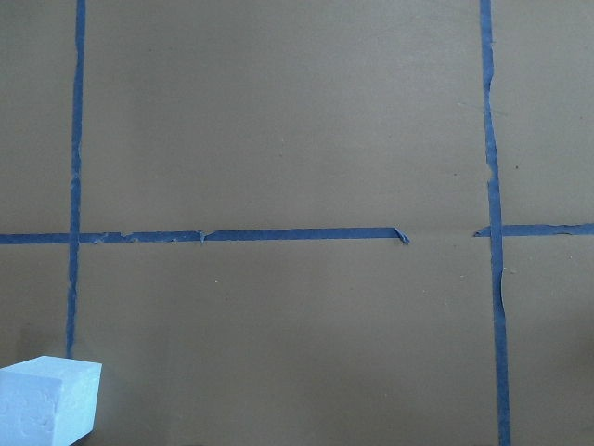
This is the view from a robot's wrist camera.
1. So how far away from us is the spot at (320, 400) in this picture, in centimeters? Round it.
38 centimeters.
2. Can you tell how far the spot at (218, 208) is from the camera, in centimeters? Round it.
41 centimeters.
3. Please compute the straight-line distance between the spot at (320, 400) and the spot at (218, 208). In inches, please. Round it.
8 inches.
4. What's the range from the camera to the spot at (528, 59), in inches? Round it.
16 inches.
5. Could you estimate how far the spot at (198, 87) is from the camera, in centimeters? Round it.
42 centimeters.
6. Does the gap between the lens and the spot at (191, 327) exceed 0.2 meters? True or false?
True.
